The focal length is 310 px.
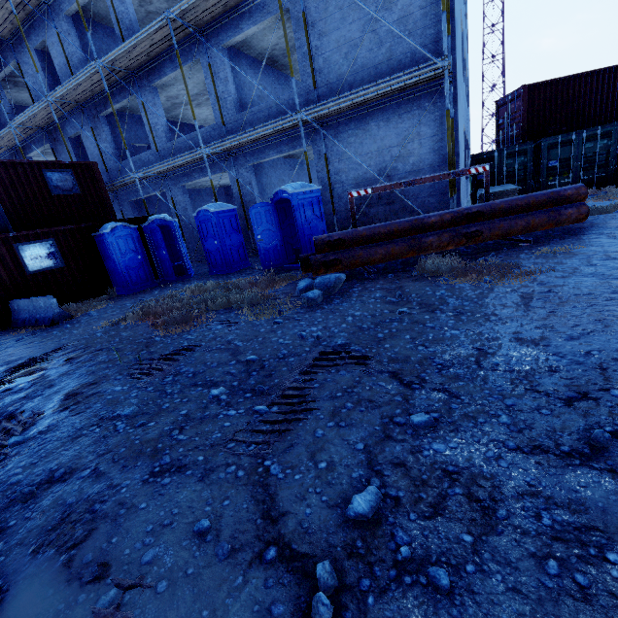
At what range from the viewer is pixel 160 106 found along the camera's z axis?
1358cm

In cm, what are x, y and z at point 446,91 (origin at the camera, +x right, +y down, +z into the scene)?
(331, -523, 749)

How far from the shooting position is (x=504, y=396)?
101 inches

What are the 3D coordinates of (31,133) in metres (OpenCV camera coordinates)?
(-15.48, -9.78, 17.34)

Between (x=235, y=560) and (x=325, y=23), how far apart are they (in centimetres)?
1290

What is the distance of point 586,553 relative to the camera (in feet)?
4.72

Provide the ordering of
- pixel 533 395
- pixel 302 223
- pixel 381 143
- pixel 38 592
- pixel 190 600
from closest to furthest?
pixel 190 600 < pixel 38 592 < pixel 533 395 < pixel 302 223 < pixel 381 143

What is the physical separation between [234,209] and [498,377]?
34.3 feet

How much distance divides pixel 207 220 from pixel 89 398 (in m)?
8.17

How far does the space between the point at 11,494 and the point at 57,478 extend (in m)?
0.39

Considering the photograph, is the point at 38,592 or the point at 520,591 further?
the point at 38,592

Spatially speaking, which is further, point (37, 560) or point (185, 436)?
point (185, 436)

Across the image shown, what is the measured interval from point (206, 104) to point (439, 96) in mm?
14138

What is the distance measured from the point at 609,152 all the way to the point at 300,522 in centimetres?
1793

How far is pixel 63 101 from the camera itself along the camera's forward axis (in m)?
14.3

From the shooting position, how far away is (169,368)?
440 centimetres

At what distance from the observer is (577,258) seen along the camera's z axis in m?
5.47

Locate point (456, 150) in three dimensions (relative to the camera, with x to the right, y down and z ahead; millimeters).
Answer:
(4439, -4790, 9386)

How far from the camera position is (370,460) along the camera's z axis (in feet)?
7.12

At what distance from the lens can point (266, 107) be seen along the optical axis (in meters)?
11.3

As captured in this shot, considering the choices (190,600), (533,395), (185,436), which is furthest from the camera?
(185,436)

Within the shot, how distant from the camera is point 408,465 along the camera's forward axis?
81.4 inches

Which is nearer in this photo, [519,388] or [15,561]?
[15,561]
